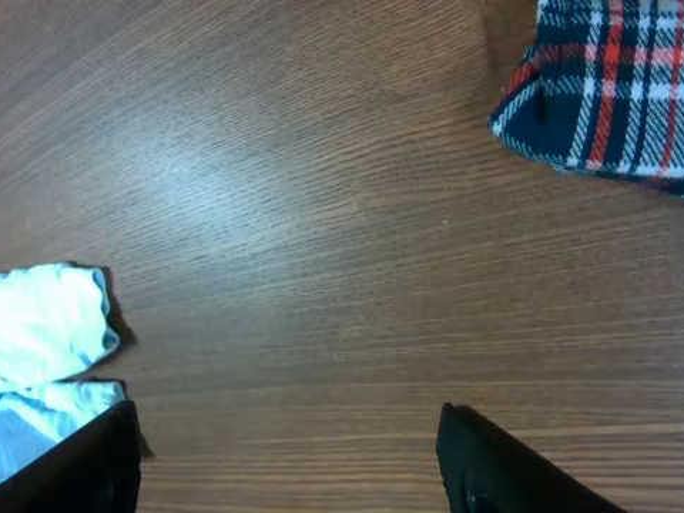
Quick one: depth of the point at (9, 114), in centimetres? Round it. Around 32 centimetres.
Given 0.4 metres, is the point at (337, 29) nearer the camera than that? Yes
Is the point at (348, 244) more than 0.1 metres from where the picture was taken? Yes
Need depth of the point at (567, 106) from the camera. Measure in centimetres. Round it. Approximately 17 centimetres.
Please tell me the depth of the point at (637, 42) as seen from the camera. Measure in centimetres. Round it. The depth is 16 centimetres.
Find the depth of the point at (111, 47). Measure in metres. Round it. The depth is 0.27 metres.
